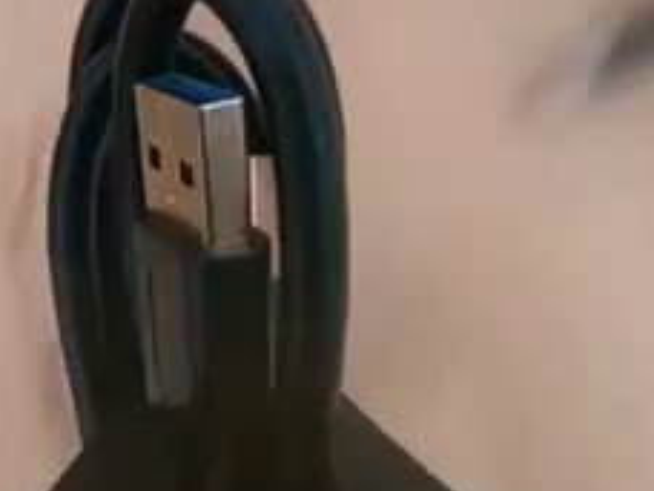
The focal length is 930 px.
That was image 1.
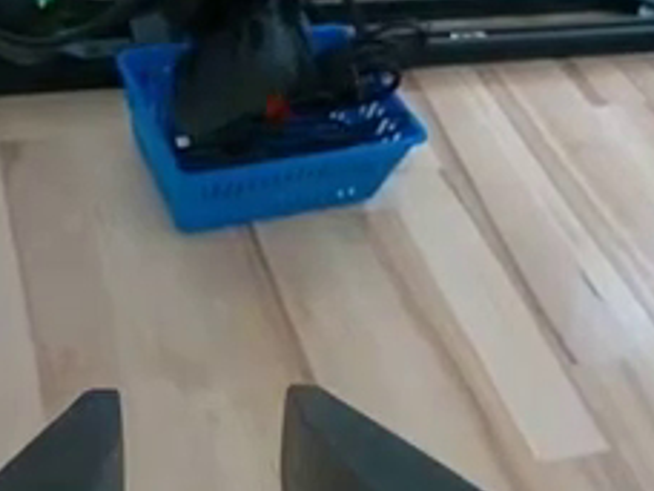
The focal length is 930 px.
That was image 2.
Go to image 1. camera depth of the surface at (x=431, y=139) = 20.8 cm.
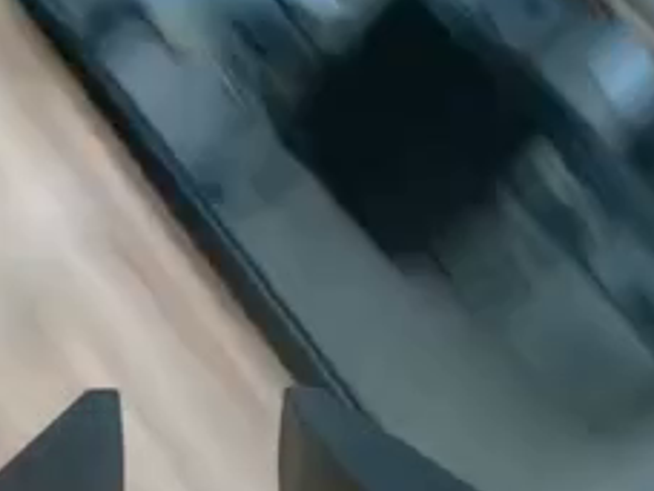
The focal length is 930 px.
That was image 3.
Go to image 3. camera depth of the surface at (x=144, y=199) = 60.6 cm.
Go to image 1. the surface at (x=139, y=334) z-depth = 9.2 cm.
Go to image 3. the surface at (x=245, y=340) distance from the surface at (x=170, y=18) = 249.4 cm.
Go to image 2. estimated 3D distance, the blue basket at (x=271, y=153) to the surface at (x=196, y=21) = 11.6 cm.
